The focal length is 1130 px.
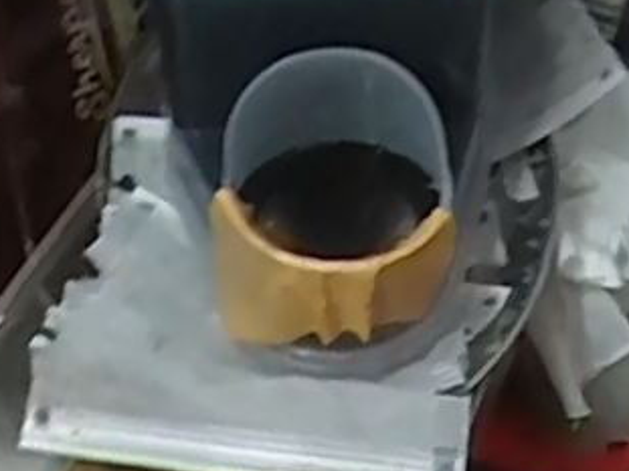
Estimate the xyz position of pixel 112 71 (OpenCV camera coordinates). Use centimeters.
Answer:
(-10.4, -8.4, 58.8)

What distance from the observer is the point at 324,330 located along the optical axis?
0.417 metres

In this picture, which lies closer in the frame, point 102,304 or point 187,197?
point 102,304

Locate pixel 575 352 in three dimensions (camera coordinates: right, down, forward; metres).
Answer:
(0.117, 0.053, 0.501)

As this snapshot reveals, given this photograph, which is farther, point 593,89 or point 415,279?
point 593,89

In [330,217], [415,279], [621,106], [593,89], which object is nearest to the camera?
[415,279]

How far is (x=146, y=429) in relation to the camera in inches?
16.86

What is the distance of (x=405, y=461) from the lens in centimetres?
40.3

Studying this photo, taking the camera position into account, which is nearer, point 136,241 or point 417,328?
point 417,328

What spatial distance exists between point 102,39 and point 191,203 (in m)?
0.117

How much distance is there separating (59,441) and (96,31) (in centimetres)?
21.8

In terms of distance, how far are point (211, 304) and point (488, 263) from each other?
0.121 meters

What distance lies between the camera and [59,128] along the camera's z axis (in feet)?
1.814

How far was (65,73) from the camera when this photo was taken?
551 mm

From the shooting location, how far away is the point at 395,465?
0.403m

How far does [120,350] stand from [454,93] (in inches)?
6.68

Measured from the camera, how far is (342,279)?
1.320 ft

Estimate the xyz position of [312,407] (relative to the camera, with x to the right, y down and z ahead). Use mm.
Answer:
(-1, 63, 414)

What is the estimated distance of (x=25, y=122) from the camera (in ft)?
1.714

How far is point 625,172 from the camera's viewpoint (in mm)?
536

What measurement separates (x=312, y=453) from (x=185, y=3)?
0.177m

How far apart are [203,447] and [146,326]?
6.1 centimetres

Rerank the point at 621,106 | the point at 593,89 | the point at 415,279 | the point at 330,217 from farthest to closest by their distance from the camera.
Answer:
the point at 621,106 → the point at 593,89 → the point at 330,217 → the point at 415,279
